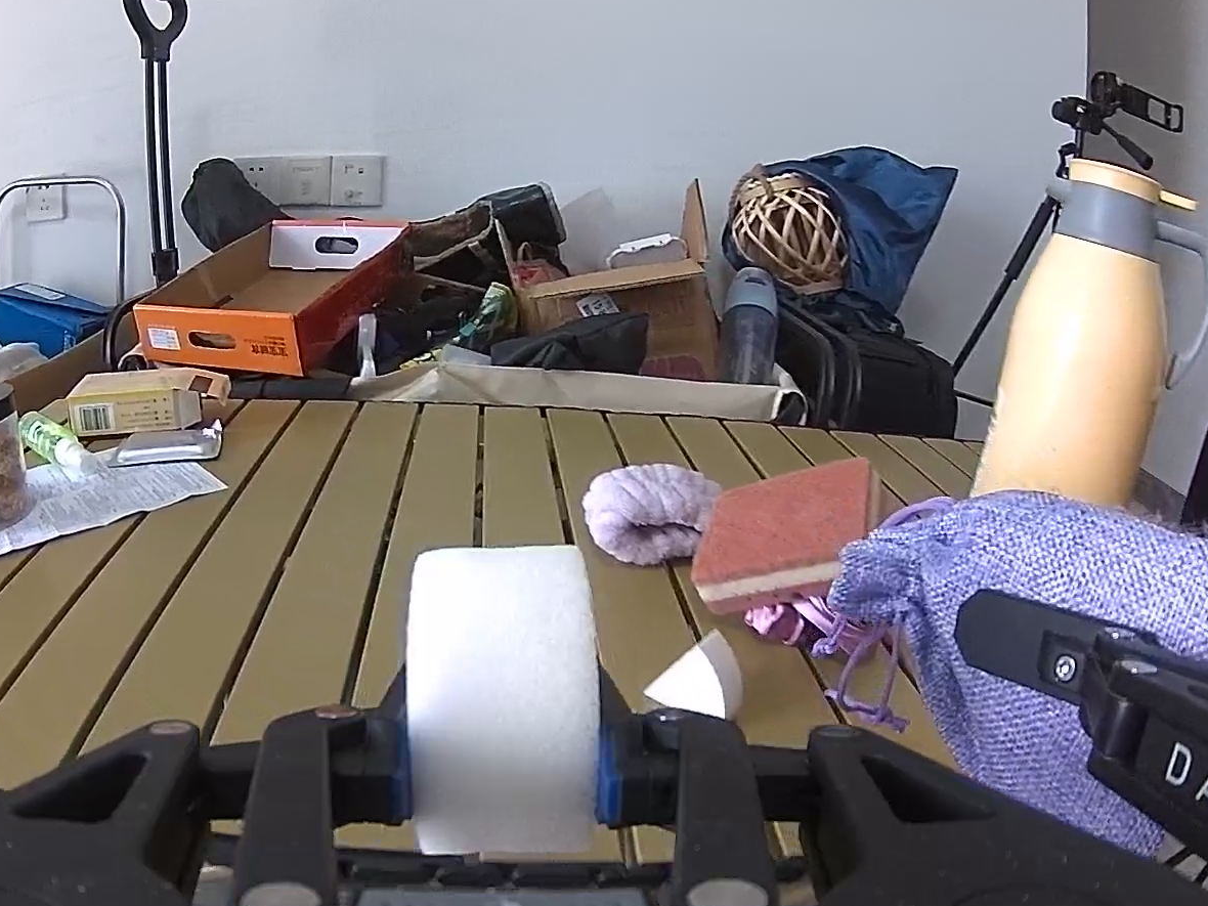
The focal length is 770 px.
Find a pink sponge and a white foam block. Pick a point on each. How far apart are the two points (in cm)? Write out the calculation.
Pink sponge: at (783, 541), depth ≈ 38.0 cm
White foam block: at (501, 687), depth ≈ 11.4 cm
Offset in the image plane ≈ 14.4 cm
Depth offset = 38.0 - 11.4 = 26.6 cm
Straight-line distance = √(offset in the image plane² + depth offset²) = √(14.4² + 26.6²) = 30.2 cm
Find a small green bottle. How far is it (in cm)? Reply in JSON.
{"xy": [51, 435], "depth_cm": 58.0}
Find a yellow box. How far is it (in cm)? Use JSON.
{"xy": [142, 407], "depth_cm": 64.0}
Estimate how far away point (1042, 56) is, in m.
1.09
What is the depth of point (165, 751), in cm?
8.6
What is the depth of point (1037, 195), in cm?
119.1
